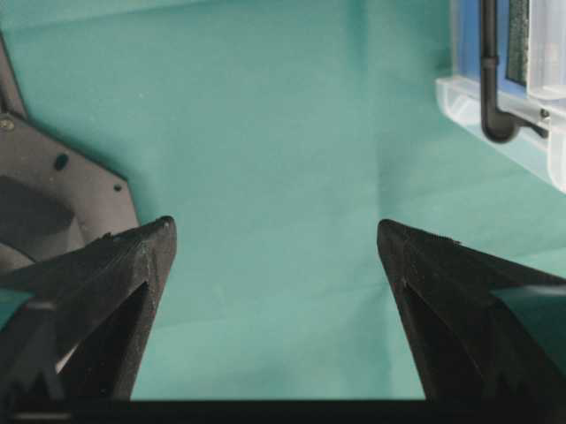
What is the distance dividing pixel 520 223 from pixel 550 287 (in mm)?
397

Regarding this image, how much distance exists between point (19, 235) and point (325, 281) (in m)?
0.23

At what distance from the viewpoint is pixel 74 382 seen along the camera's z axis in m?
0.12

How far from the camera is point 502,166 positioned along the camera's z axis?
44.5 centimetres

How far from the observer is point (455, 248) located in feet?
0.43

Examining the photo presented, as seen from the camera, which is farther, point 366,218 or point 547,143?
point 366,218

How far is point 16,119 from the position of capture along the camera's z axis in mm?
360

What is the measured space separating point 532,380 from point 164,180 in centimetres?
34.5

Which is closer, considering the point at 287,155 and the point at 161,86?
the point at 161,86

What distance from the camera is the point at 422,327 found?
0.442 feet

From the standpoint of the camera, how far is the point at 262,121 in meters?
0.40

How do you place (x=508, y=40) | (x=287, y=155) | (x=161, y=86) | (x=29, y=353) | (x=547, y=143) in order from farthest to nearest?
(x=287, y=155), (x=161, y=86), (x=508, y=40), (x=547, y=143), (x=29, y=353)

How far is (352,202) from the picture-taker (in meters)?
0.44

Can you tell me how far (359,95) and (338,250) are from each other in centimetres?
12.5

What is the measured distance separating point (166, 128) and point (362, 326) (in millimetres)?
238

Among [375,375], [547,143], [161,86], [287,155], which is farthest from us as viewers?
[375,375]

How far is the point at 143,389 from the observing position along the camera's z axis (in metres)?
0.48

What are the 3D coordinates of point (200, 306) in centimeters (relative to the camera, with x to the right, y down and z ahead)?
(-5.9, 7.9, 45.4)

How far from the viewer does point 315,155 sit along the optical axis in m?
0.42

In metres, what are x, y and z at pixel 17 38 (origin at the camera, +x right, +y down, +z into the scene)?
(-0.163, -0.108, 0.356)

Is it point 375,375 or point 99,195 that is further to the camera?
point 375,375

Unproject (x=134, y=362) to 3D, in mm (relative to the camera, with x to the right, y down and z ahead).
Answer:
(-33, 37, 134)

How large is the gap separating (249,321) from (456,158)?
8.34 inches
